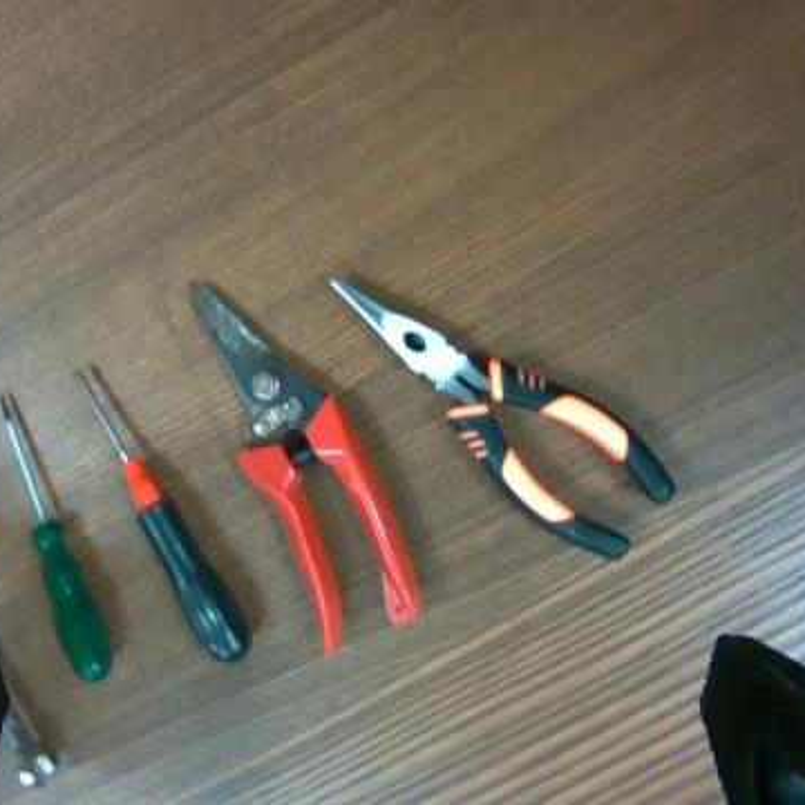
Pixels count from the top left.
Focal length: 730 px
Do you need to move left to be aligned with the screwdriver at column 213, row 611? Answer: yes
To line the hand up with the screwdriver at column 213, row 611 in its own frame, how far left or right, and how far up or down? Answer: 0.060 m to the left, 0.138 m down
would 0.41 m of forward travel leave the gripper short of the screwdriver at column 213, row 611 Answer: no
